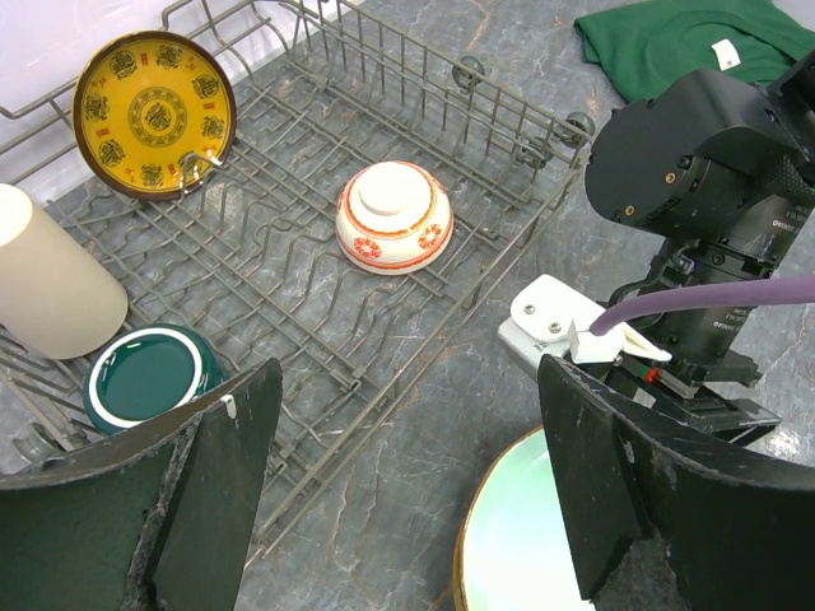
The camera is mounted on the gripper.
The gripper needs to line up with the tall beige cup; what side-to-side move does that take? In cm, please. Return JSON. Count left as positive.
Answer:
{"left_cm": 26.0}
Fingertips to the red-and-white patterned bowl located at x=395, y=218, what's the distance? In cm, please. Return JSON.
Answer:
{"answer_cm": 29.5}
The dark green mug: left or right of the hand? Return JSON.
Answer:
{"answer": "left"}
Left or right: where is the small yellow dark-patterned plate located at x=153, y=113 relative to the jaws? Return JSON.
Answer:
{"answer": "left"}
